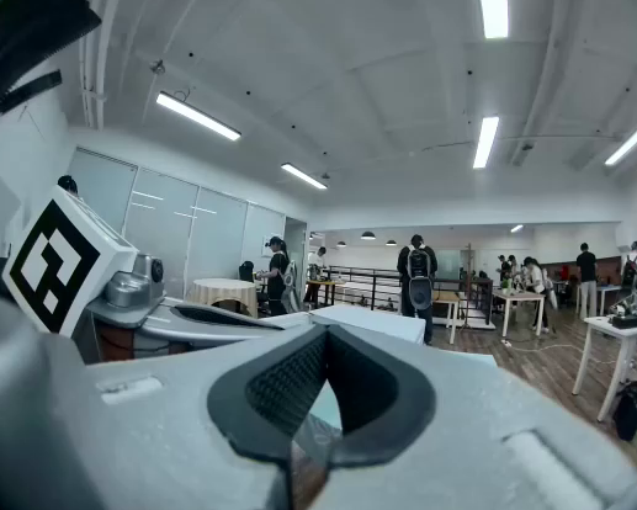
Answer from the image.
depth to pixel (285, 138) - 334.5 cm.
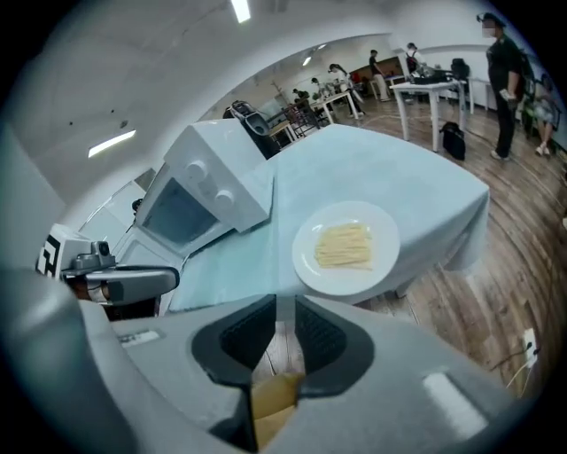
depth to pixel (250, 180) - 27.9 cm.
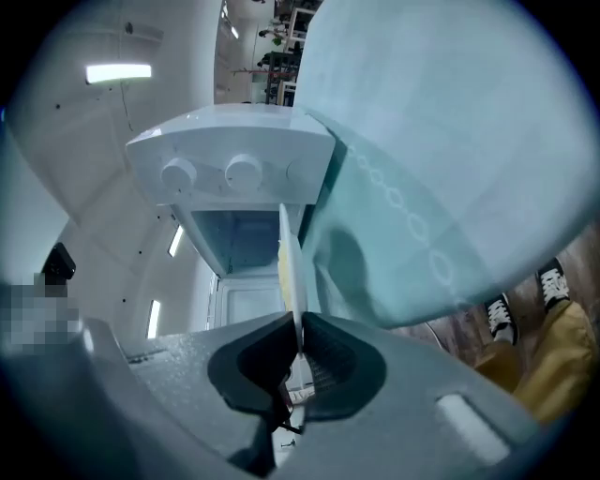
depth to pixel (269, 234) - 56.4 cm.
